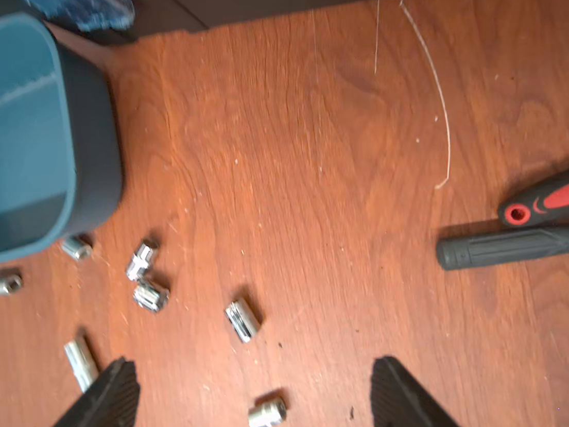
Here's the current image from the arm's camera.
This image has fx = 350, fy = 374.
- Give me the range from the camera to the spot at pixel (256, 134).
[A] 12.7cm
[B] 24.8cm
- B
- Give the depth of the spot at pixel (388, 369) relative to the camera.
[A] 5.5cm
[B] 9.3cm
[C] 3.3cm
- B
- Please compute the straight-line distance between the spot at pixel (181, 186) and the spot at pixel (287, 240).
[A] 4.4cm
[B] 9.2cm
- B
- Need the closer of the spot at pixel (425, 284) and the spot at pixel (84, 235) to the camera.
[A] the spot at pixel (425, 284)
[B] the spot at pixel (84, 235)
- A
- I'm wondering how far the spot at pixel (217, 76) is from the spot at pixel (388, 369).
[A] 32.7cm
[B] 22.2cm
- B
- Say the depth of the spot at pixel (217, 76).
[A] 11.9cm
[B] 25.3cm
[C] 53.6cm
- B
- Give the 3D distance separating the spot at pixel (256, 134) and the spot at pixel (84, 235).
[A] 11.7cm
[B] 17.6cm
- B
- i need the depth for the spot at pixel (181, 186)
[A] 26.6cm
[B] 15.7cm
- A
